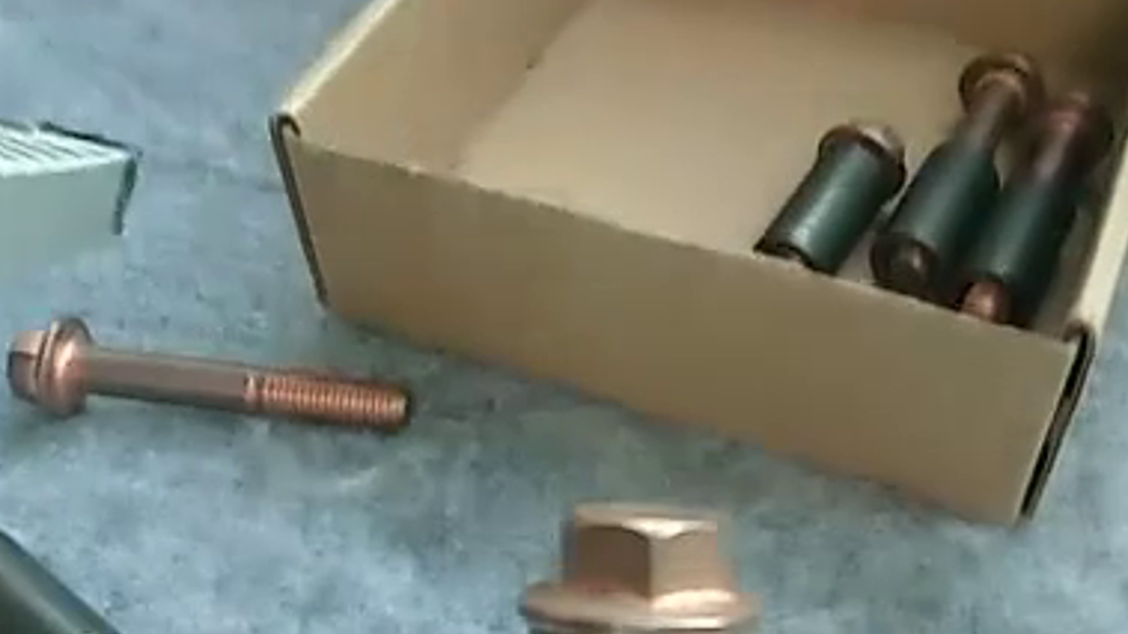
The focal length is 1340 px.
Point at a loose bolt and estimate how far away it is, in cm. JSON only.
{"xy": [209, 388], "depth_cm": 26.0}
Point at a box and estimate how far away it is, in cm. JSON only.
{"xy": [644, 322], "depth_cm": 24.7}
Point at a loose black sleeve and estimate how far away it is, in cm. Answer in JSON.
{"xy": [25, 623], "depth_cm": 21.9}
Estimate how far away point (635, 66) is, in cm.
33.6
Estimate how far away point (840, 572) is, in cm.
24.6
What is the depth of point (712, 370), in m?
0.251
